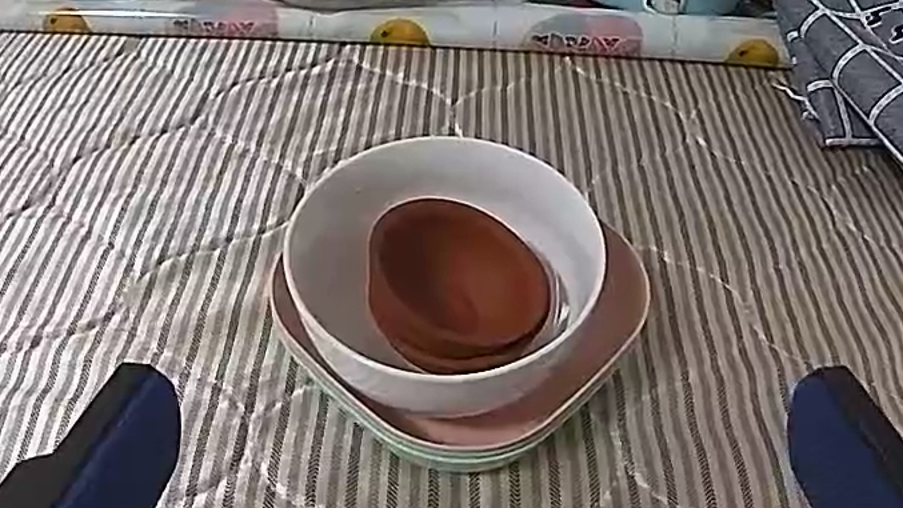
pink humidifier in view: No.
